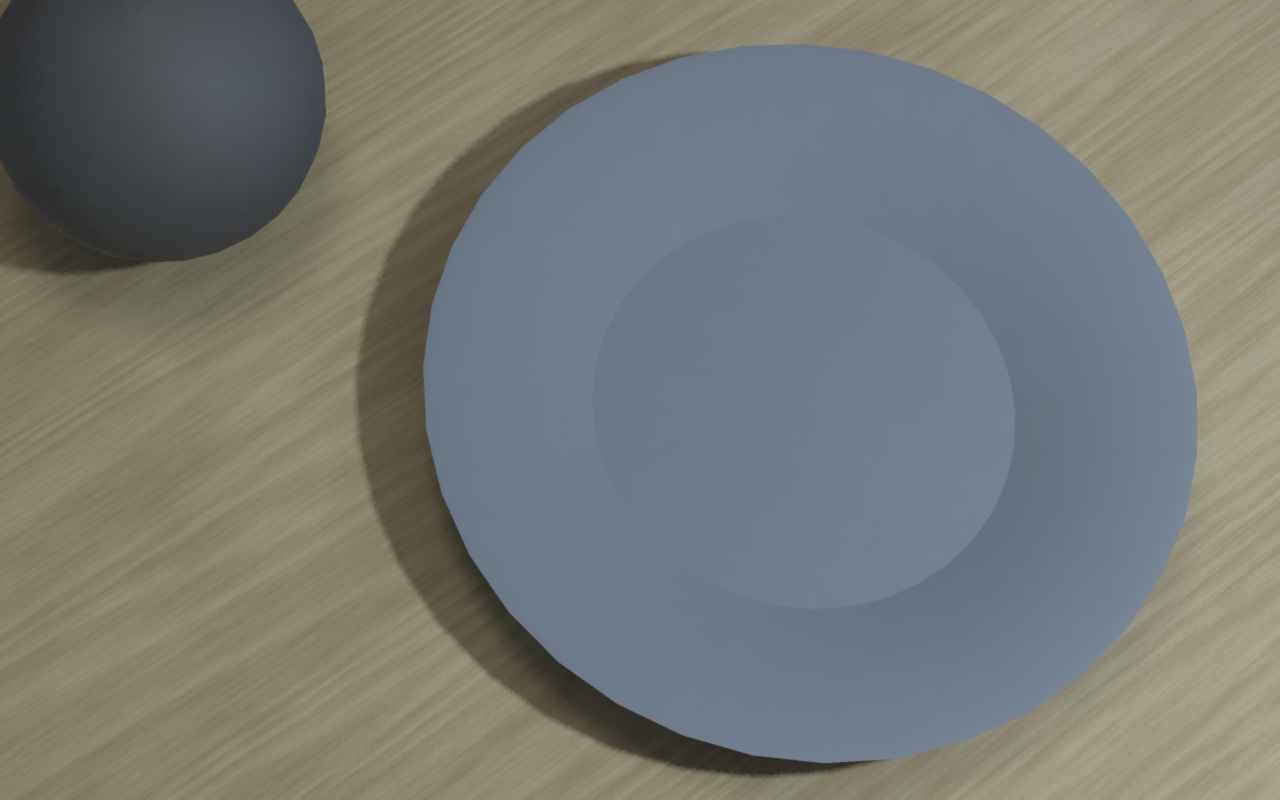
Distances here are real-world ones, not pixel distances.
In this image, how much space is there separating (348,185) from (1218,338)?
0.190 metres

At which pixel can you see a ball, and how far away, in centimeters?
(158, 119), 41.6 centimeters

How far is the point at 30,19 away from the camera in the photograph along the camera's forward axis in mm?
422

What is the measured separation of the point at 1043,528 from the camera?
45.1cm

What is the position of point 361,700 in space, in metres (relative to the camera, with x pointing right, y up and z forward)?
(-0.054, -0.059, 0.437)

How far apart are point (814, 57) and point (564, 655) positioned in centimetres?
14.4

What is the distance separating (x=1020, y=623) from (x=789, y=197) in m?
0.105

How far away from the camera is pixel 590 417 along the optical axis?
0.459 meters

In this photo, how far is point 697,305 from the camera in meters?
0.471

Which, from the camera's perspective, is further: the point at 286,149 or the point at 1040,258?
the point at 1040,258

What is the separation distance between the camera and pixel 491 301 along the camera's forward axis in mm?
456

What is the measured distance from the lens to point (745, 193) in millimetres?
479

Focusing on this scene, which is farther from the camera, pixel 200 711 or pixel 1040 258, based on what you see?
pixel 1040 258

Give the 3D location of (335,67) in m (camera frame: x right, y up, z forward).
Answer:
(-0.067, 0.073, 0.491)

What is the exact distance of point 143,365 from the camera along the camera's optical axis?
46.1 cm

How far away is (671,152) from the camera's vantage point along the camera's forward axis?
475mm

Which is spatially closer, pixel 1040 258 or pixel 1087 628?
pixel 1087 628
